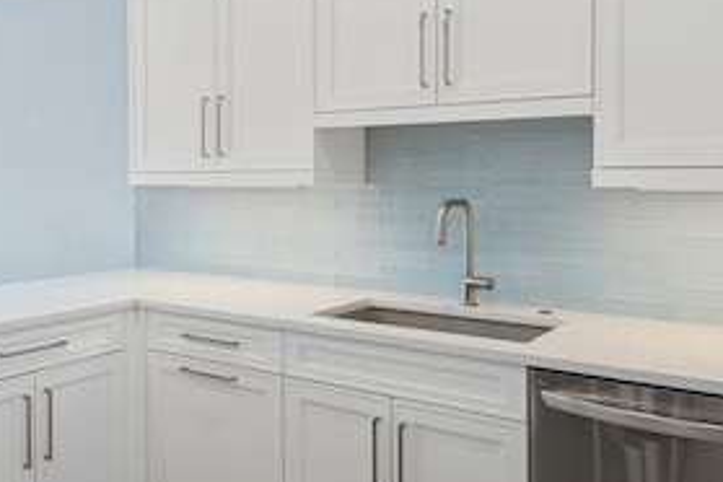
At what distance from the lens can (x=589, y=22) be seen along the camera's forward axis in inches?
83.2

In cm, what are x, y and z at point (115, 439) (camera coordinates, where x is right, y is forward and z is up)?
(-92, 263, -73)

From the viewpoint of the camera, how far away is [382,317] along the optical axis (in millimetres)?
2715

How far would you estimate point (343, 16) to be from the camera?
250 centimetres

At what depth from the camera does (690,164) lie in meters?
2.03

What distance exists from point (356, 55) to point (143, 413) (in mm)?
1531

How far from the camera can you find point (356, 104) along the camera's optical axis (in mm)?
2498

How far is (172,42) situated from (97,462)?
1674 mm

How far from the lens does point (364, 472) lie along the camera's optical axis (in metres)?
2.24

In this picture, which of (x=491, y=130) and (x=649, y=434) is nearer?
(x=649, y=434)

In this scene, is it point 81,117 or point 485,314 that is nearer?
point 485,314

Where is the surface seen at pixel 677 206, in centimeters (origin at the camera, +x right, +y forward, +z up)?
(95, 237, 12)

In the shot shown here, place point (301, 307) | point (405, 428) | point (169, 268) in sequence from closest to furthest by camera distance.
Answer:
point (405, 428), point (301, 307), point (169, 268)

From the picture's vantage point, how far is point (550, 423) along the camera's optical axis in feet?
6.35

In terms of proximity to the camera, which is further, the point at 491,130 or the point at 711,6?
the point at 491,130

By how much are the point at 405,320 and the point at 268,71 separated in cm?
105

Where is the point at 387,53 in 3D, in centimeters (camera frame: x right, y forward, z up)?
(7, 242, 63)

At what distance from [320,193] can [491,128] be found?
0.79m

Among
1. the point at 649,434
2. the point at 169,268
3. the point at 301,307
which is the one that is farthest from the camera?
the point at 169,268

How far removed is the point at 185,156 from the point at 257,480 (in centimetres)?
130

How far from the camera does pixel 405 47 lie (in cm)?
239

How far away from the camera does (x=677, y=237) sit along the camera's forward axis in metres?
2.38

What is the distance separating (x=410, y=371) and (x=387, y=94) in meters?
0.91
